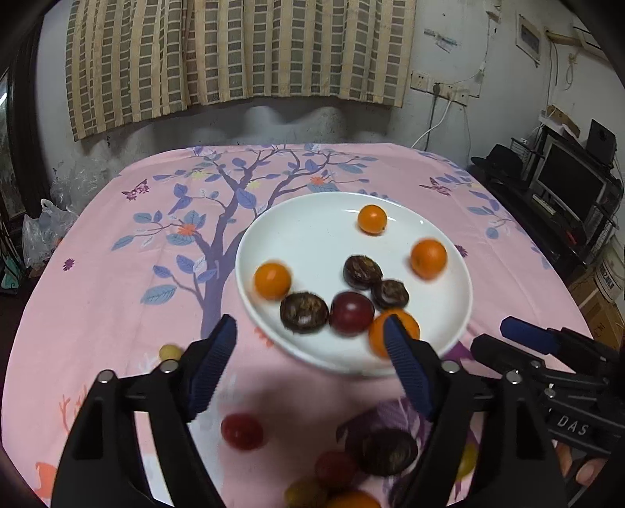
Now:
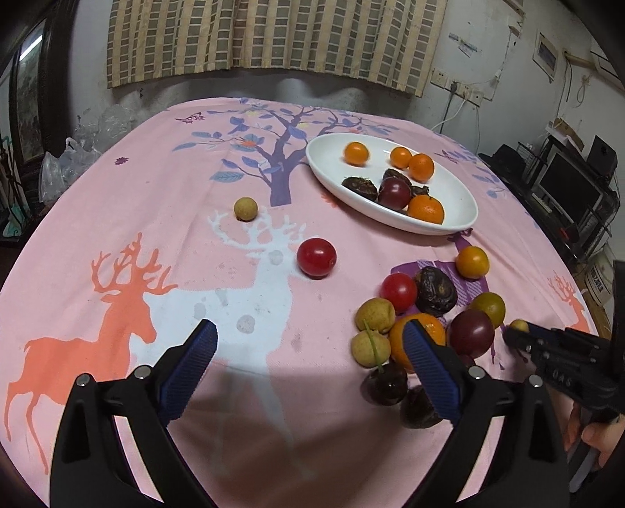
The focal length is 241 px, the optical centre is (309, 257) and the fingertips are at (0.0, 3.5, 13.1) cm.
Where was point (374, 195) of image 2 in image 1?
[322, 321]
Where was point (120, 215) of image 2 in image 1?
[68, 352]
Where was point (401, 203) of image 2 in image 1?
[359, 327]
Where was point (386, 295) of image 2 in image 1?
[317, 477]
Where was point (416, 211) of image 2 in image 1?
[379, 339]
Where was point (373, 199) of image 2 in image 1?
[322, 325]
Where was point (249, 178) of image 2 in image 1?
[181, 295]
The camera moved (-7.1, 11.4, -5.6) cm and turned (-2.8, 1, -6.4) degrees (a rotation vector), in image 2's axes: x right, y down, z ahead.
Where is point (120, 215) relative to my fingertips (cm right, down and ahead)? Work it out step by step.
Same point in image 1: (68, 352)
Lens distortion: too large to triangulate
Depth ≈ 20.2 cm
Right of the camera ≈ -20.8 cm
Down from the camera ≈ -4.6 cm
Offset = (right, down, depth) - fingertips = (-20.8, -4.6, 20.2) - (0.0, 3.5, 13.1) = (-20.8, -8.1, 7.1) cm
Would the fingertips close on that exact spot? no
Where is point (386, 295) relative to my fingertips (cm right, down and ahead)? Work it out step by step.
Same point in image 1: (317, 477)
Lens distortion: too large to triangulate
Depth ≈ 17.2 cm
Right of the camera ≈ 5.8 cm
Down from the camera ≈ 2.8 cm
Offset = (right, down, depth) - fingertips = (5.8, 2.8, 17.2) - (0.0, 3.5, 13.1) = (5.8, -0.7, 4.1) cm
Would the fingertips close on that exact spot? no
